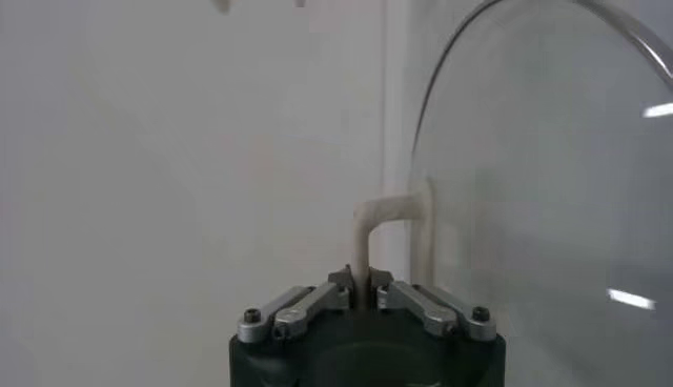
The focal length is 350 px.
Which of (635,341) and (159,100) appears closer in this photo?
(635,341)

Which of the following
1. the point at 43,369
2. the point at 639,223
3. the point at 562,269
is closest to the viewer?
the point at 639,223

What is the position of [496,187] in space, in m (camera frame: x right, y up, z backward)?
(0.116, 0.008, -0.251)

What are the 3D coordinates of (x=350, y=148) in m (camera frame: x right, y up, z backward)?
(0.023, 0.081, -0.562)

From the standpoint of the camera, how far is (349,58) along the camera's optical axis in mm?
566

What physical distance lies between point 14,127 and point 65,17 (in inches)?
7.05

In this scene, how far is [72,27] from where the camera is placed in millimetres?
512

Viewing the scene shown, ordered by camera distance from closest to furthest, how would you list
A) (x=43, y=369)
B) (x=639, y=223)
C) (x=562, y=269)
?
(x=639, y=223) → (x=562, y=269) → (x=43, y=369)

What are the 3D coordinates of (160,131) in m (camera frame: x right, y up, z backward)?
(-0.265, 0.101, -0.520)

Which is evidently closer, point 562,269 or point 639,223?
point 639,223

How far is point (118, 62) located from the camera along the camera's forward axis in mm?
518

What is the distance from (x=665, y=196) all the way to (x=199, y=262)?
0.52 meters

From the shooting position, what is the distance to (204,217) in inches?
20.62

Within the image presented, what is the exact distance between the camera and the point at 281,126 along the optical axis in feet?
1.80

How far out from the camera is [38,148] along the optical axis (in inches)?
19.34

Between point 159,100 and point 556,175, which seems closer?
point 556,175

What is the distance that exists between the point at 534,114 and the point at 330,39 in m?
0.43

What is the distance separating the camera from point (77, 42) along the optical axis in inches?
20.12

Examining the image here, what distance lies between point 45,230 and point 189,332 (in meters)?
0.25

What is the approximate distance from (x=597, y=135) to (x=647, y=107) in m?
0.02

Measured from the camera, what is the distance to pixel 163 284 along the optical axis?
1.669 ft

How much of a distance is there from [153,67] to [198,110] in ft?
0.31

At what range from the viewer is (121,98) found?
514 millimetres
